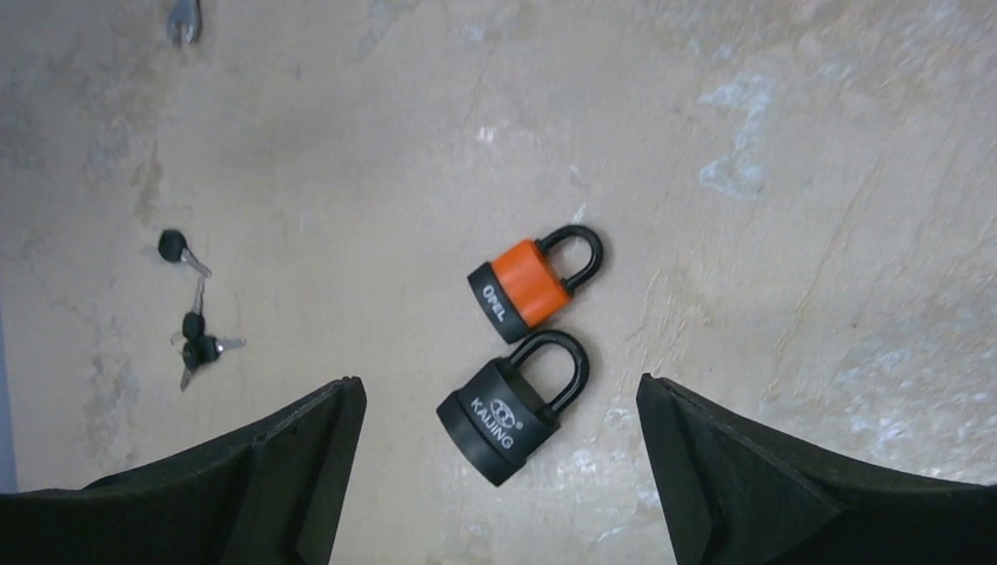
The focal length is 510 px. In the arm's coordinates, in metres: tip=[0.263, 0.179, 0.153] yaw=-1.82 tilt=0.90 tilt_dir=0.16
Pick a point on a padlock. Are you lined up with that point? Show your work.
Padlock: at (496, 417)
Spot straight below the gripper: (623, 336)
Error right in the image: about -0.062 m
Error up in the image: about -0.044 m
Image right, in the arm's axes = (cos(yaw), sin(yaw)) = (cos(-1.82), sin(-1.82)) = (-0.247, -0.969)
Image up, in the arm's axes = (-sin(yaw), cos(yaw)) = (0.969, -0.247)
Move = error right * image right + error up * image up = -0.062 * (-0.247, -0.969) + (-0.044) * (0.969, -0.247) = (-0.027, 0.071) m
New position = tip + move = (0.263, 0.179) + (-0.027, 0.071) = (0.236, 0.250) m
Distance to move = sqrt((-0.027)^2 + 0.071^2) = 0.076 m
Lined up (within 0.02 m)? 0.076 >= 0.02, so no
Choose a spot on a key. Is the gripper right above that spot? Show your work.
Key: at (174, 252)
Spot straight below the gripper: (623, 336)
Error right in the image: about -0.370 m
Error up in the image: about 0.055 m
Image right, in the arm's axes = (cos(yaw), sin(yaw)) = (cos(-1.82), sin(-1.82)) = (-0.247, -0.969)
Image up, in the arm's axes = (-sin(yaw), cos(yaw)) = (0.969, -0.247)
Move = error right * image right + error up * image up = -0.370 * (-0.247, -0.969) + 0.055 * (0.969, -0.247) = (0.145, 0.345) m
New position = tip + move = (0.263, 0.179) + (0.145, 0.345) = (0.408, 0.524) m
Distance to move = sqrt(0.145^2 + 0.345^2) = 0.374 m
Lined up (within 0.02 m)? 0.374 >= 0.02, so no
